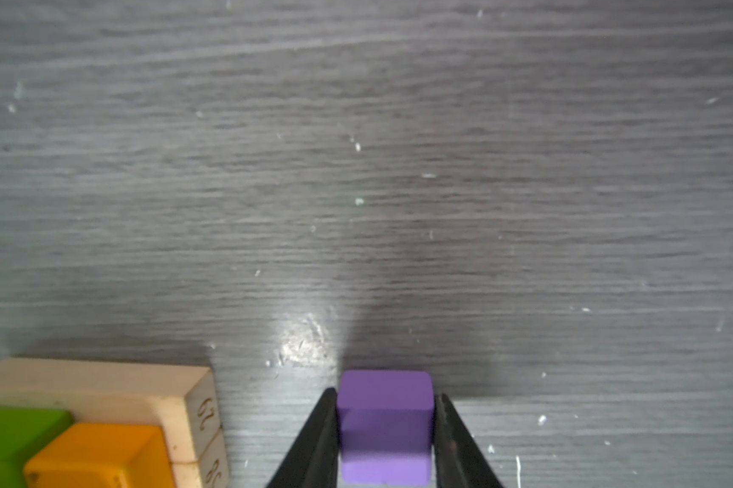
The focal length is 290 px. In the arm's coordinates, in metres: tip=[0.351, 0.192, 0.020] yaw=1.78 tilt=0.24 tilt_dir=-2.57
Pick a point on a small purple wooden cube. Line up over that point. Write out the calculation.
Small purple wooden cube: at (383, 399)
Going straight down, the gripper lands at: (387, 407)
Gap right in the image ≈ 0.000 m
Gap up in the image ≈ 0.008 m
Image right, in the arm's axes = (cos(yaw), sin(yaw)) = (cos(1.78), sin(1.78)) = (-0.208, 0.978)
Image up, in the arm's axes = (-sin(yaw), cos(yaw)) = (-0.978, -0.208)
Move = gap right × image right + gap up × image up = 0.000 × (-0.208, 0.978) + 0.008 × (-0.978, -0.208) = (-0.008, -0.002) m
Goal = tip + move = (0.351, 0.192) + (-0.008, -0.002) = (0.343, 0.190) m
Distance to move = √((-0.008)² + (-0.002)²) = 0.008 m
Lined up before moving (within 0.02 m)? 0.008 < 0.02, so yes
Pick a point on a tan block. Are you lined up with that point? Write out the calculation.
Tan block: at (202, 478)
Going straight down, the gripper lands at: (387, 407)
Gap right in the image ≈ -0.062 m
Gap up in the image ≈ -0.025 m
Image right, in the arm's axes = (cos(yaw), sin(yaw)) = (cos(1.78), sin(1.78)) = (-0.208, 0.978)
Image up, in the arm's axes = (-sin(yaw), cos(yaw)) = (-0.978, -0.208)
Move = gap right × image right + gap up × image up = -0.062 × (-0.208, 0.978) + (-0.025) × (-0.978, -0.208) = (0.037, -0.055) m
Goal = tip + move = (0.351, 0.192) + (0.037, -0.055) = (0.388, 0.137) m
Distance to move = √(0.037² + (-0.055)²) = 0.066 m
Lined up (within 0.02 m)? 0.066 ≥ 0.02, so no
